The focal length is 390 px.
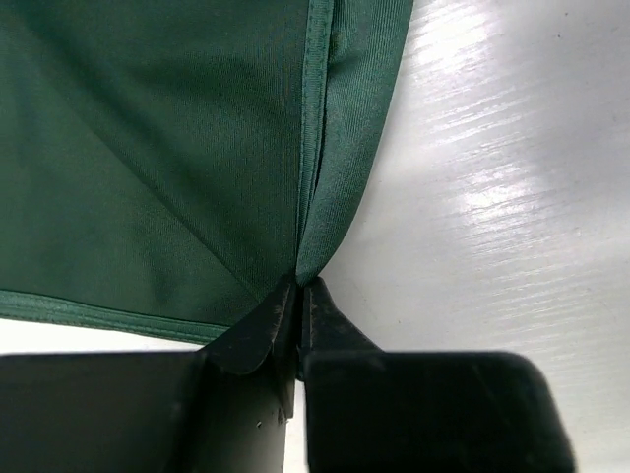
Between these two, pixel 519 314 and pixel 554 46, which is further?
pixel 519 314

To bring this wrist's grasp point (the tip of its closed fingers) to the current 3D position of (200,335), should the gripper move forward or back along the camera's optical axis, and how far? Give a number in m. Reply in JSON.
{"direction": "forward", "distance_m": 0.019}

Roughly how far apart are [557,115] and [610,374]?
102mm

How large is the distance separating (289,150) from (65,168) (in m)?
0.094

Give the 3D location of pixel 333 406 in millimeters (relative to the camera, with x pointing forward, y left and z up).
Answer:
(31, -1, -13)

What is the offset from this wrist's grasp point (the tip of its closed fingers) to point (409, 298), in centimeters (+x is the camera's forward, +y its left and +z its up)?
(0.0, -4.1, -0.6)

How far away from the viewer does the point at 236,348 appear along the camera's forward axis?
7.9 centimetres

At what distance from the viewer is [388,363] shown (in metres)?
0.033

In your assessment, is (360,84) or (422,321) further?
(422,321)

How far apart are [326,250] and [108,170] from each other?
3.66 inches

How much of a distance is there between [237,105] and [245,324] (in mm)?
79

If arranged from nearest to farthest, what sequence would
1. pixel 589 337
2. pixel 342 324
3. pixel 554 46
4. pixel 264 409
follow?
pixel 264 409 → pixel 342 324 → pixel 554 46 → pixel 589 337

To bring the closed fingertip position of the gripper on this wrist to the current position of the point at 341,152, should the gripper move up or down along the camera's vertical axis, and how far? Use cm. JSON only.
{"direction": "up", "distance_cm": 4.6}

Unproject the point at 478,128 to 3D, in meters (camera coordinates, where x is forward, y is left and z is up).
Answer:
(0.127, -0.053, 0.038)

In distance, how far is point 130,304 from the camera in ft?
0.559

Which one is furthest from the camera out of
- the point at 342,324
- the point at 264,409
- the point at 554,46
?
the point at 554,46

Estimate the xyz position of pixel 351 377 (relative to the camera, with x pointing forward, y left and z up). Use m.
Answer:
(0.033, -0.003, -0.011)

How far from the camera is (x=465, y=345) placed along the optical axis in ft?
0.501

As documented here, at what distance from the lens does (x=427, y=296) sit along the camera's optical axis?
0.487 ft

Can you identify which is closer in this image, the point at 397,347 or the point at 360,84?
the point at 360,84

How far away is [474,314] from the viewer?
0.486ft

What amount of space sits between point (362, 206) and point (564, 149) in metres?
0.069

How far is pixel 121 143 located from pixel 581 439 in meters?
0.220

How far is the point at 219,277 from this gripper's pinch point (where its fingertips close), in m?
0.036

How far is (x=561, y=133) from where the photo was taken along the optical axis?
0.124 meters

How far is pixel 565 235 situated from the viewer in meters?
0.134

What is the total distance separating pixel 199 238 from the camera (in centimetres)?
15.4
